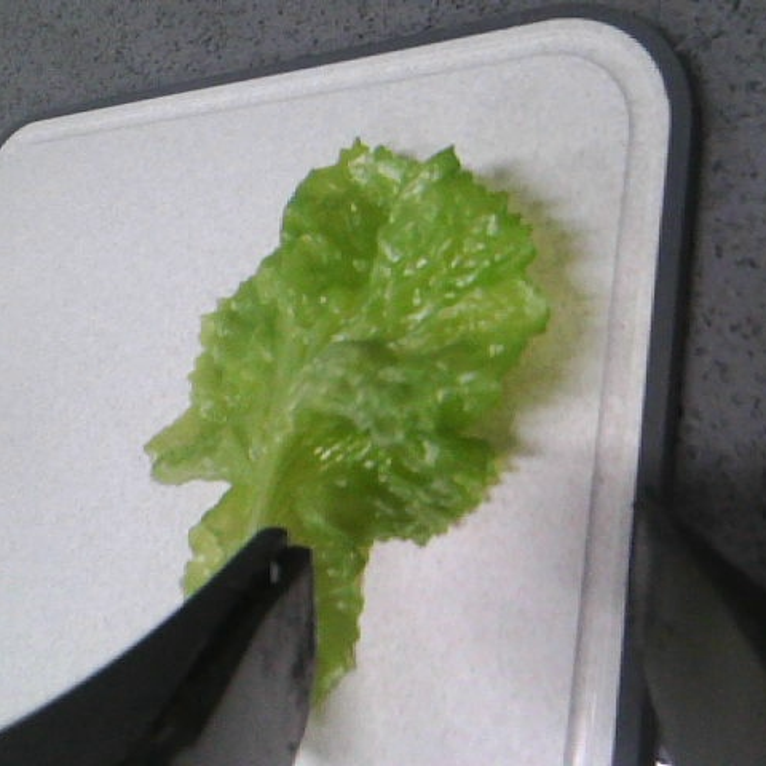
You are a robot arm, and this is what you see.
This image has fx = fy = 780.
**sideways move needed to align with the lettuce? Report lengths in cm.**
2.8 centimetres left.

**Depth of the lettuce from the viewer? Report lengths in cm.**
Around 19.3 centimetres.

